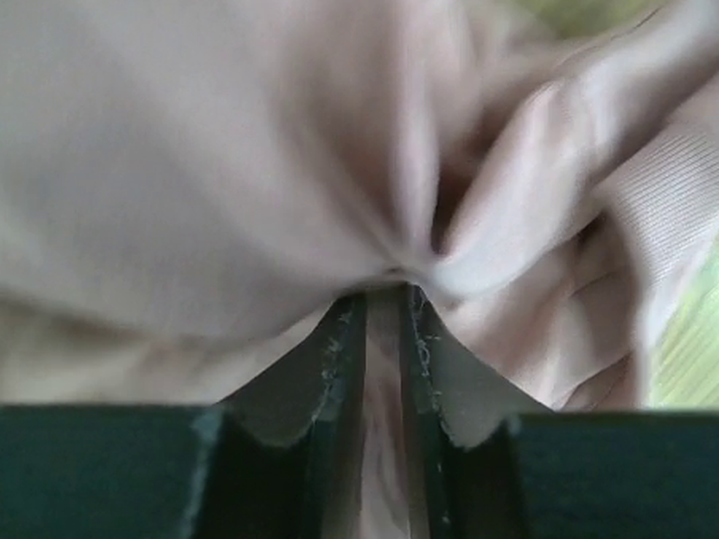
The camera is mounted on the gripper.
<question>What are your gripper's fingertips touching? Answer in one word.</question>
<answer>Fabric</answer>
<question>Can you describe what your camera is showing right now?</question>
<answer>I see a close, slightly blurry view of crumpled pale pinkish fabric gathered at the tips of my dark gripper, with a bit of a light greenish surface at the right.</answer>
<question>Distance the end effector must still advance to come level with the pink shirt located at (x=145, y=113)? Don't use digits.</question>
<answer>thirty-five millimetres</answer>
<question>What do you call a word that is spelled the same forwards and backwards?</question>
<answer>A word that reads the same in both directions is called a palindrome.</answer>
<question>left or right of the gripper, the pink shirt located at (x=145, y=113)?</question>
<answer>left</answer>
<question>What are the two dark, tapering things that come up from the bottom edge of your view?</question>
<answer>My gripper's fingers</answer>
